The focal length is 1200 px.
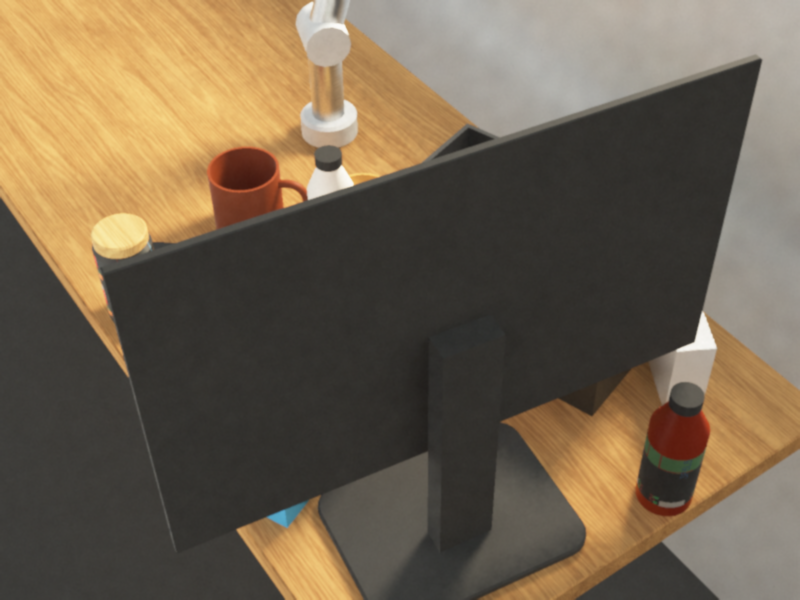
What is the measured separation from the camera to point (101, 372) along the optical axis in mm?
2260

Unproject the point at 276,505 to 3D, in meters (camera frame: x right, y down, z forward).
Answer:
(-0.102, 0.170, 0.996)

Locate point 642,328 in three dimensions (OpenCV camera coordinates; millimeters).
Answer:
(217, 25, 1074)

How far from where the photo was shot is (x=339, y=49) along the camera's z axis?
145.6 centimetres

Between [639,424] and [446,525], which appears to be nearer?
[446,525]

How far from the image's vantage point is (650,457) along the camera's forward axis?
1110 mm

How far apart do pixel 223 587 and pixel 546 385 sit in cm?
103.8

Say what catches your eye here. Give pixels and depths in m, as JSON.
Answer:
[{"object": "mug", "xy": [246, 176], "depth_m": 1.451}, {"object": "bottle", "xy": [673, 452], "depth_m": 1.083}]

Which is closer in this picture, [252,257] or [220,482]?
[252,257]

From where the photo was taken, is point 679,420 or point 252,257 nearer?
point 252,257

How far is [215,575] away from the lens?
6.394 ft

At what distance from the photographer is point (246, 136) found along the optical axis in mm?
1577

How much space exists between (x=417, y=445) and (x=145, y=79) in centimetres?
85.4

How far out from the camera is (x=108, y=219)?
4.191 feet

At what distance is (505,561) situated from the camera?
1.108 m

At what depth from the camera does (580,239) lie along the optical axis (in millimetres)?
948

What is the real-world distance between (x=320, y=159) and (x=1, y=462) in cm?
111.9

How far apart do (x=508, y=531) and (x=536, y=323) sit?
0.241 metres
